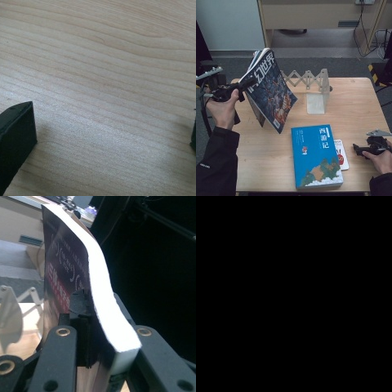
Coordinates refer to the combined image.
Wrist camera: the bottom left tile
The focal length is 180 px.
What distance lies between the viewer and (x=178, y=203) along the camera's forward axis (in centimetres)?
129.5

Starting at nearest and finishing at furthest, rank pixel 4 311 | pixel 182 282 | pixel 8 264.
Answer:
pixel 4 311
pixel 182 282
pixel 8 264

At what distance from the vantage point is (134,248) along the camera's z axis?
1573 millimetres

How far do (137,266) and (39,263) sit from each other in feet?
3.35

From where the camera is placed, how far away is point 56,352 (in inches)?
2.36

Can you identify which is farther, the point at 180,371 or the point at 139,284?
the point at 139,284

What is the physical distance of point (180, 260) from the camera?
4.229ft

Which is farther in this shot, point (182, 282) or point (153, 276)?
point (153, 276)

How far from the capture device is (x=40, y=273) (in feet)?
6.22

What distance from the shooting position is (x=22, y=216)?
1350 mm

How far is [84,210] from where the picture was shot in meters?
1.90

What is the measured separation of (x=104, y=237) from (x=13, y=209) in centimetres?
77.0

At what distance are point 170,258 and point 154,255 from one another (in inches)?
5.03

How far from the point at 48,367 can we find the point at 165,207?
5.088ft

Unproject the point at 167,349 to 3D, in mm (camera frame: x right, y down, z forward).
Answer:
(24, 19, 66)

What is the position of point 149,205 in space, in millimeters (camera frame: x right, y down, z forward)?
(405, -706, 1472)

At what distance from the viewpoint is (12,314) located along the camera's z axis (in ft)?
1.13

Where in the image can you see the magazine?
(104, 314)
